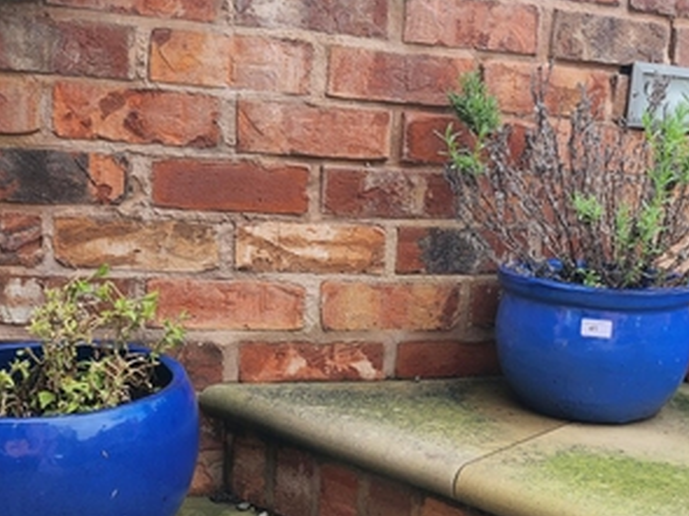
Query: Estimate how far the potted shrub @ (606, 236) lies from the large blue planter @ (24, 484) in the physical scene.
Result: About 0.81 m apart.
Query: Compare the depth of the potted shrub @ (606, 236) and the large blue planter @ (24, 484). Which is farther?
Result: The potted shrub sits farther back.
